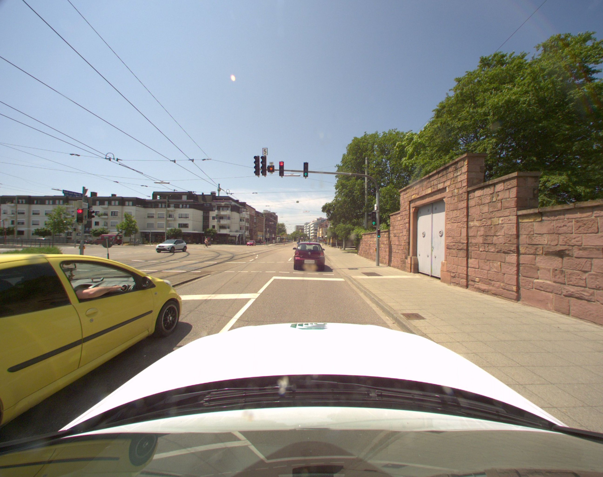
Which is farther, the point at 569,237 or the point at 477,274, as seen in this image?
the point at 477,274

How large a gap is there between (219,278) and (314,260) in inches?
172

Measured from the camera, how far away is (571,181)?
29.4ft

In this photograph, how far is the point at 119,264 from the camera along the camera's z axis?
291 cm

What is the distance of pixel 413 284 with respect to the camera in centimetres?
728

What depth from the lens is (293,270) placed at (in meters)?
11.1

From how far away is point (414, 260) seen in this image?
9.96 metres

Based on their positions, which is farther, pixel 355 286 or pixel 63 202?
pixel 63 202

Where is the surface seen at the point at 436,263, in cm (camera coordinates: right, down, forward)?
(496, 98, 855)

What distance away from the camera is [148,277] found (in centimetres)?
320

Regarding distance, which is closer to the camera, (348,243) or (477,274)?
(477,274)

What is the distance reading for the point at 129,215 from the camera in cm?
5274

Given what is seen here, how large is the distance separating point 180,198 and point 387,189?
6598 centimetres

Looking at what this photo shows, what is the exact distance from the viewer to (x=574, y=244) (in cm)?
390

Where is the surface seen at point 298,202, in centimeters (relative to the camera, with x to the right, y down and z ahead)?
(-128, -621, 4081)

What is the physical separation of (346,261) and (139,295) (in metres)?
13.9

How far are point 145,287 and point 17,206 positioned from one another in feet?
280

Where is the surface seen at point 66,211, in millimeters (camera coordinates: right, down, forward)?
(-64550, -6874, 60924)

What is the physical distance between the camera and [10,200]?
61230 mm

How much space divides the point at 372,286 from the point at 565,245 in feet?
13.7

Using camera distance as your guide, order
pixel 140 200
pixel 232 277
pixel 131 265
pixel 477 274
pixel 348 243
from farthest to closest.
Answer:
pixel 140 200, pixel 348 243, pixel 232 277, pixel 477 274, pixel 131 265

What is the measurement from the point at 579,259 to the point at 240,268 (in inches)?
469

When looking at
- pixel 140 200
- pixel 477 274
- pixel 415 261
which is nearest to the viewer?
pixel 477 274
